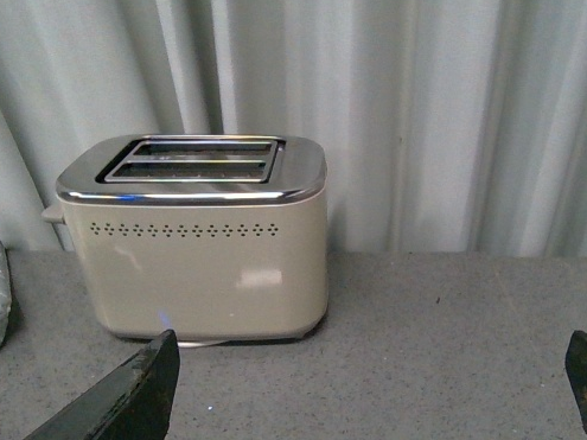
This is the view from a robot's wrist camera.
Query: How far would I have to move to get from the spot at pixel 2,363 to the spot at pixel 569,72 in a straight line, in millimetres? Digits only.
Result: 691
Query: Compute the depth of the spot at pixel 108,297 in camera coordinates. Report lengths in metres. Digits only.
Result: 0.476
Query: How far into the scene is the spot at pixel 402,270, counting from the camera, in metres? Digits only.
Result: 0.616
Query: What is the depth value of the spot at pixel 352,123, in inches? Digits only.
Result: 22.9
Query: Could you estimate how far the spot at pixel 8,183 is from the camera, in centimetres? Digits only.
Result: 63.7
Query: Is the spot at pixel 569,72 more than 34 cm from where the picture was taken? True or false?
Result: True.
